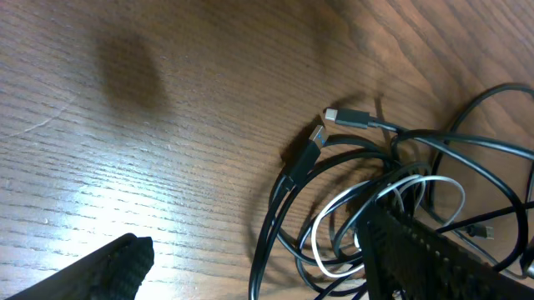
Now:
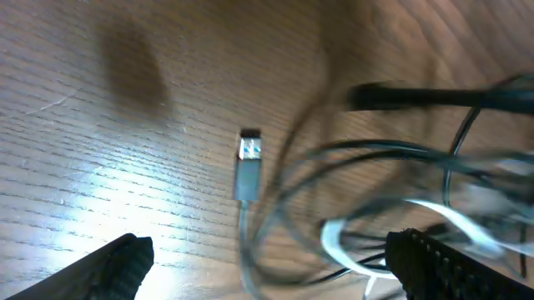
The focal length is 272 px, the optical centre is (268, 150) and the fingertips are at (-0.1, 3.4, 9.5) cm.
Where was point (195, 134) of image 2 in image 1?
[179, 151]
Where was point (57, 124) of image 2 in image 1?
[41, 145]
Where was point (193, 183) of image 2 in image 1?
[179, 199]
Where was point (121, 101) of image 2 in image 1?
[106, 120]
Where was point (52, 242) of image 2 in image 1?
[37, 262]
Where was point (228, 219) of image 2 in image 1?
[214, 232]
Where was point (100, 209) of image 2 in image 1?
[85, 227]
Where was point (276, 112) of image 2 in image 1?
[260, 127]
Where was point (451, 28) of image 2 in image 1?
[427, 42]
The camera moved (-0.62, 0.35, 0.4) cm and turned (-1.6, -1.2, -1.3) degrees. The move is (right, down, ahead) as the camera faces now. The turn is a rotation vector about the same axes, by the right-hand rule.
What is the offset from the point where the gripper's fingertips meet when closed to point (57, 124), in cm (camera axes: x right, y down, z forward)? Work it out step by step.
In image 1: (41, 145)
Lens distortion: small
Corrected for the turn = (41, 145) rotated by (1.6, 1.2, 1.3) degrees = (50, 133)
Disparity in y = 133 - 124 = 9 px, too small to triangulate
Depth ~ 12.2 cm
Right of the camera = (x - centre x) * depth / focal length = (57 - 268) * 12.2 / 272 = -9.5 cm
Down from the camera = (y - centre y) * depth / focal length = (124 - 150) * 12.2 / 272 = -1.2 cm
From the fingertips = (right, down, depth) - fingertips = (-9.5, -1.2, 12.2) - (-0.1, 3.4, 9.5) = (-9.4, -4.6, 2.7) cm
Between the fingers? no
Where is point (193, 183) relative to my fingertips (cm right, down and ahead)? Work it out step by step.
In image 1: (179, 199)
Lens distortion: small
Corrected for the turn = (179, 199) rotated by (1.6, 1.2, 1.3) degrees = (185, 189)
Disparity in x = 185 - 193 = -8 px, too small to triangulate
Depth ~ 15.6 cm
Right of the camera = (x - centre x) * depth / focal length = (193 - 268) * 15.6 / 272 = -4.3 cm
Down from the camera = (y - centre y) * depth / focal length = (183 - 150) * 15.6 / 272 = 1.9 cm
From the fingertips = (right, down, depth) - fingertips = (-4.3, 1.9, 15.6) - (-0.1, 3.4, 9.5) = (-4.2, -1.5, 6.1) cm
Between the fingers? no
